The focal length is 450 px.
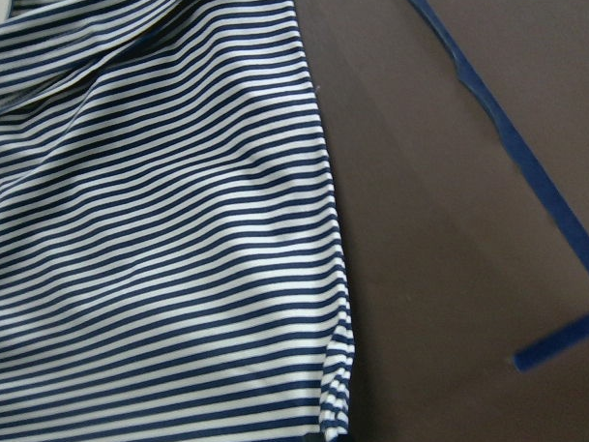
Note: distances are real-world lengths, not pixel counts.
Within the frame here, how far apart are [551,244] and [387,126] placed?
10.4cm

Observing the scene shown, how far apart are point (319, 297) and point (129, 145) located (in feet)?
0.500

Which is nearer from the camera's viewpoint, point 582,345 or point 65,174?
point 582,345

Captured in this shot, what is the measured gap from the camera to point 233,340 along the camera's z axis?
246 mm

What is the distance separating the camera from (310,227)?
24.8cm

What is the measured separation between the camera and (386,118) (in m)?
0.245

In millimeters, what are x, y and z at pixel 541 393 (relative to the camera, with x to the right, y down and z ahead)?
(125, 87, 227)

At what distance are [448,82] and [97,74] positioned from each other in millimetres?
210

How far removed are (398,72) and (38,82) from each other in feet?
0.737

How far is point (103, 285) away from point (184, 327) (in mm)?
59

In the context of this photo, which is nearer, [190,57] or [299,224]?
[299,224]

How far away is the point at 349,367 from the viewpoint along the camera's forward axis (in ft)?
0.740

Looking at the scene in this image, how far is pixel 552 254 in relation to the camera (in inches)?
9.01

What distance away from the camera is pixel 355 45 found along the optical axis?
9.80 inches

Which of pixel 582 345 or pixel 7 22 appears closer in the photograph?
pixel 582 345

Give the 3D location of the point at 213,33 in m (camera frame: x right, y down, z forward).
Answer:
(-0.049, -0.112, 0.267)

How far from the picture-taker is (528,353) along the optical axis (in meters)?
0.229

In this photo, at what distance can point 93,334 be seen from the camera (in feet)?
0.870

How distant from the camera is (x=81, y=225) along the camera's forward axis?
28.0cm

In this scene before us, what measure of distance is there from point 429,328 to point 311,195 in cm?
9.5

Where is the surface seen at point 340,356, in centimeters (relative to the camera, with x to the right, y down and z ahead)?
(2.4, 6.9, 22.8)
